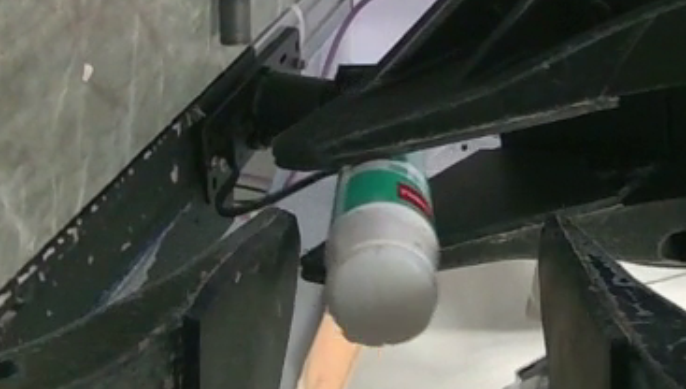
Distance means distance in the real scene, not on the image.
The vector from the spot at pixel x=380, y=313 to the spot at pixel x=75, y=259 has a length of 384 mm.
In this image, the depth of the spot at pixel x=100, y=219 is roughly 496 mm.
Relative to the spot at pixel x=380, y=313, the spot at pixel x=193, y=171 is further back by 475 mm.
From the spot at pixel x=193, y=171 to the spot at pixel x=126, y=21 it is 145 mm.
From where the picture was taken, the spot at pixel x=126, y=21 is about 484 mm away.
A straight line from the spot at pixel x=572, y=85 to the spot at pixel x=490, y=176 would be 41 mm long.
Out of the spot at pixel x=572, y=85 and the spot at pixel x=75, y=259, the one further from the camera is the spot at pixel x=75, y=259.
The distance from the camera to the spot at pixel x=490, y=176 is 193 mm.
